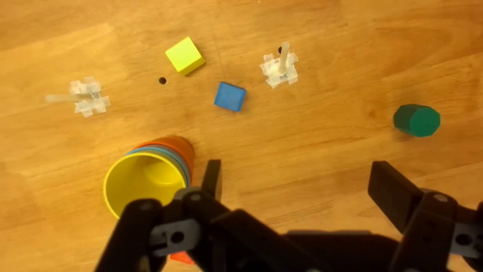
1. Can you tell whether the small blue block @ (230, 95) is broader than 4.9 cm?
no
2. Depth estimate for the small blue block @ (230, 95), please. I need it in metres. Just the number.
0.341
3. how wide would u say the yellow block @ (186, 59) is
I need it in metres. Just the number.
0.034
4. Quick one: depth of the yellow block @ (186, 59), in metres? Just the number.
0.330
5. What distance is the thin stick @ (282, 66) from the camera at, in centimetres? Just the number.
35.1
